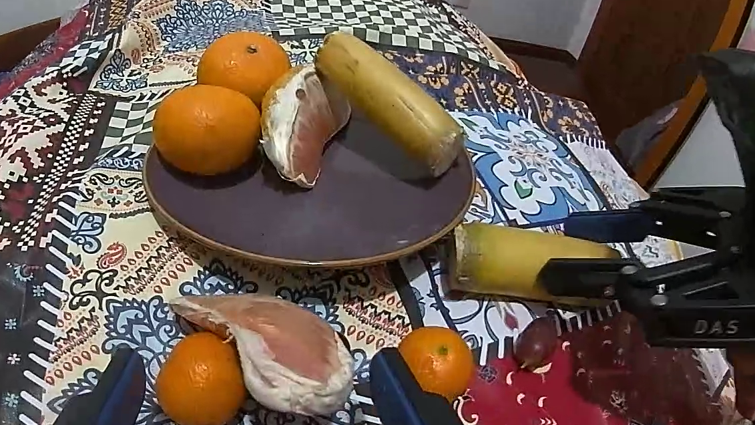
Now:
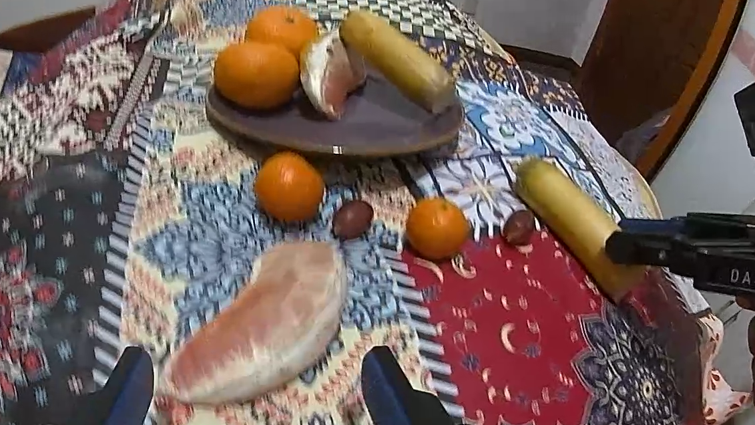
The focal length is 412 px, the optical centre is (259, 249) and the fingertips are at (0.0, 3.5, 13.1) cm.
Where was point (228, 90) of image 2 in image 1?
[172, 155]
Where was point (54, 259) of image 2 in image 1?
out of view
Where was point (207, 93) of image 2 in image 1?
[147, 159]
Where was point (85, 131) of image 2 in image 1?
[1, 221]
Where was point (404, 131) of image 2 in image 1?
[397, 215]
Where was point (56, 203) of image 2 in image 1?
out of view
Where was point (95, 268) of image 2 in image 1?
out of view
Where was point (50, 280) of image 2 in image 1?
out of view
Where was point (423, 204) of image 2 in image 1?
[418, 334]
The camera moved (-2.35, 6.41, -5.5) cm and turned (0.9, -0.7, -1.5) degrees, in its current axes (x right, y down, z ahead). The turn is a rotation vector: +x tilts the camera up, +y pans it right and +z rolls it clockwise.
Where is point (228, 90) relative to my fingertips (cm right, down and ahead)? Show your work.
In image 1: (172, 155)
Lens distortion: too large to triangulate
Estimated depth ≈ 27.7 cm
Right of the camera ≈ -2.2 cm
Down from the camera ≈ -11.3 cm
Offset = (right, down, depth) − fingertips = (-2.2, -11.3, 27.7) − (0.0, 3.5, 13.1) = (-2.2, -14.8, 14.6) cm
Between the fingers? no
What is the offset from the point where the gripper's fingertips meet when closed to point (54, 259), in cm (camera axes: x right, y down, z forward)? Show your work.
In image 1: out of view, so can't triangulate
Estimated depth ≈ 18.8 cm
Right of the camera ≈ -10.3 cm
Down from the camera ≈ 0.5 cm
Offset = (right, down, depth) − fingertips = (-10.3, 0.5, 18.8) − (0.0, 3.5, 13.1) = (-10.3, -3.0, 5.7) cm
Between the fingers? no
